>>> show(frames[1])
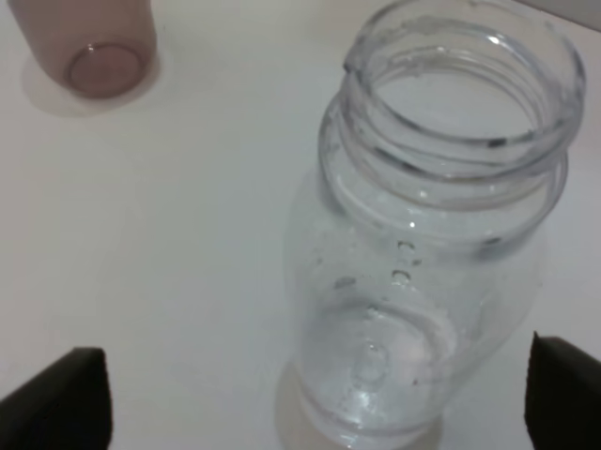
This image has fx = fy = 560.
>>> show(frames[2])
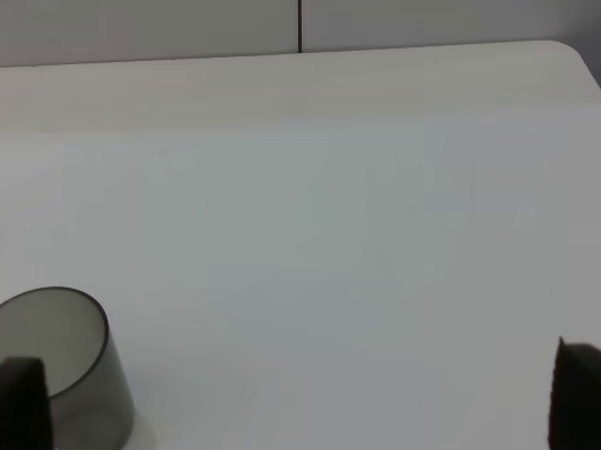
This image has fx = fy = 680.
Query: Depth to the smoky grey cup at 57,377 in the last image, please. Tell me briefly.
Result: Estimated at 39.2 cm.
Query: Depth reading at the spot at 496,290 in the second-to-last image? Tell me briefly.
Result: The depth is 25.3 cm.
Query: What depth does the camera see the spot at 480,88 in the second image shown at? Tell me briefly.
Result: It's roughly 64.4 cm from the lens.
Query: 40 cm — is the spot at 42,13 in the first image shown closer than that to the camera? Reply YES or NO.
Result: YES
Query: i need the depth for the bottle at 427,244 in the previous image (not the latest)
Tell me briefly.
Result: Somewhere near 26.7 cm.
